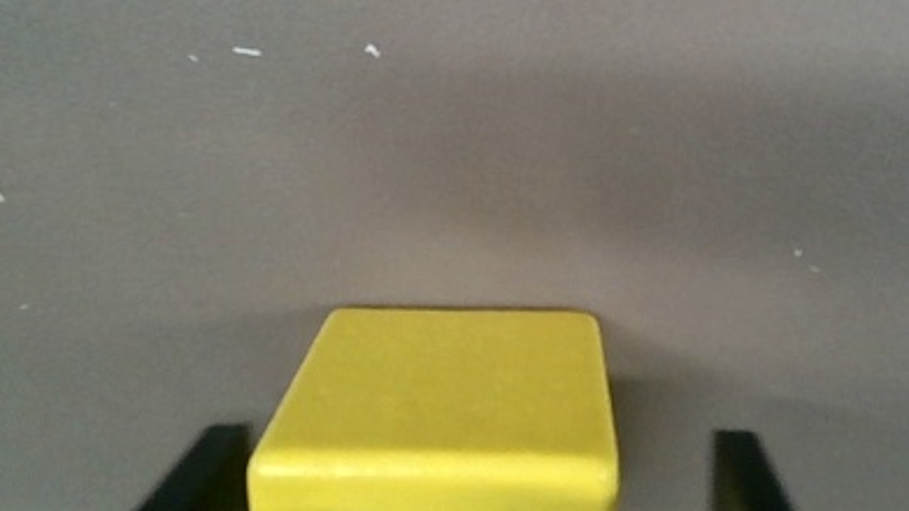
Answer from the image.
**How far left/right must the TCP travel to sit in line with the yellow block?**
Left by 0.005 m.

